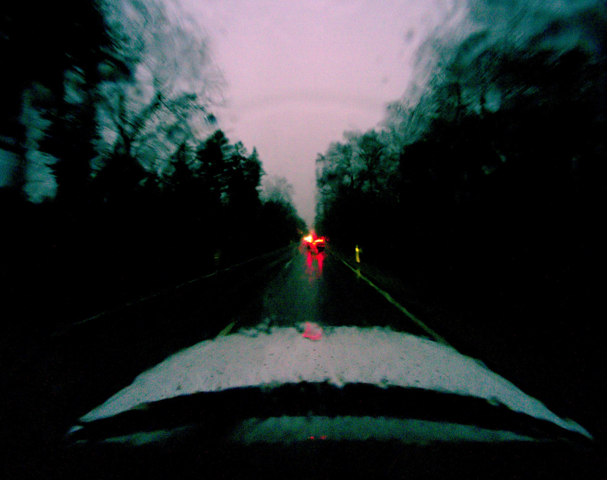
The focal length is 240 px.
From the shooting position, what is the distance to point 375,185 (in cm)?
3223

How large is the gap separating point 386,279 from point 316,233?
62.6ft

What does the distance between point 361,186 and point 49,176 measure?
3426 centimetres

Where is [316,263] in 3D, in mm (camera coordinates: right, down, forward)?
(1618, 2700, 27626)

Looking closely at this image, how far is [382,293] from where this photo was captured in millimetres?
6565

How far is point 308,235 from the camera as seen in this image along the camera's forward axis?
91.2ft

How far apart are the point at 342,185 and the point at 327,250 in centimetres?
1662

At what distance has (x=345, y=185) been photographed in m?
40.5

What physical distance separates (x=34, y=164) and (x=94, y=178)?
5.45m

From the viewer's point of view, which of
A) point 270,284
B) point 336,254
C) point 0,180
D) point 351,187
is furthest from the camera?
point 351,187

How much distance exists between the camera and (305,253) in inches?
1091

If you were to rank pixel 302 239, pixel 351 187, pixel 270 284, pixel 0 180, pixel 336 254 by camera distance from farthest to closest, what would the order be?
pixel 351 187
pixel 302 239
pixel 336 254
pixel 0 180
pixel 270 284

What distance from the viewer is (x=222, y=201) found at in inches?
1362

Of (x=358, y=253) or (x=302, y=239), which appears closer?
(x=358, y=253)

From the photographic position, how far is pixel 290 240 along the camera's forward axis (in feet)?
209

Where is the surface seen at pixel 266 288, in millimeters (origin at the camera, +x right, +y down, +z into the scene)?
(-1073, 1439, 7369)

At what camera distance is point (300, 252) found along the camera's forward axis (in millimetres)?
27773

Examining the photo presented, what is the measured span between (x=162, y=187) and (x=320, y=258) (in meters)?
19.3

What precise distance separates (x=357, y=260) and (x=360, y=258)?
230 millimetres

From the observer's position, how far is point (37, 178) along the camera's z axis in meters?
11.0

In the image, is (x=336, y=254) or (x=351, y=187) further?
(x=351, y=187)

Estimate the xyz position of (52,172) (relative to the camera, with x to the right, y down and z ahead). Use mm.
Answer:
(-11196, -2991, 11212)
